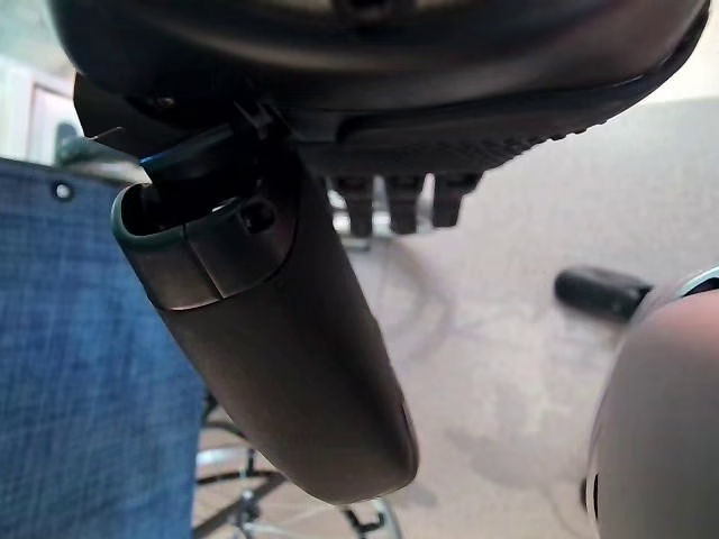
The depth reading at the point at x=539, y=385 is 23.5 inches.
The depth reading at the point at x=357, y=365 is 3.4 inches.
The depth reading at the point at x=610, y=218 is 21.6 inches.
